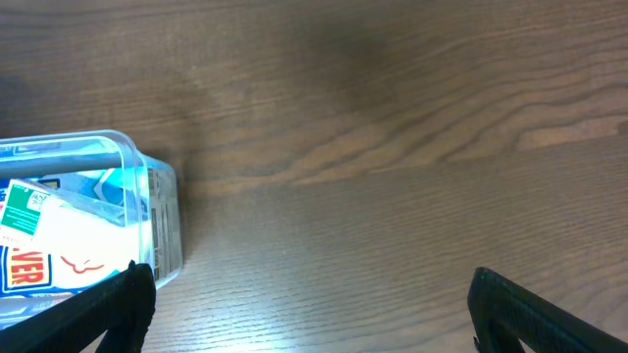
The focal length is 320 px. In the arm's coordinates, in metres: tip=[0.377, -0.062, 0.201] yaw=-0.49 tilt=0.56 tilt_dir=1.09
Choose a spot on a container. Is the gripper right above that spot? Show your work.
Container: at (90, 163)
Spot straight below the gripper: (313, 240)
Gap right in the picture: about -0.191 m
Gap up in the picture: about 0.066 m
Picture right, in the arm's axes = (cos(yaw), sin(yaw)) = (cos(-0.49), sin(-0.49)) = (0.882, -0.471)
Picture up, in the arm's axes = (-sin(yaw), cos(yaw)) = (0.471, 0.882)
Move = gap right * picture right + gap up * picture up = -0.191 * (0.882, -0.471) + 0.066 * (0.471, 0.882) = (-0.137, 0.148) m
Goal = tip + move = (0.377, -0.062) + (-0.137, 0.148) = (0.240, 0.086) m
Distance to move = sqrt((-0.137)^2 + 0.148^2) = 0.202 m
Lined up (within 0.02 m)? 0.202 >= 0.02, so no
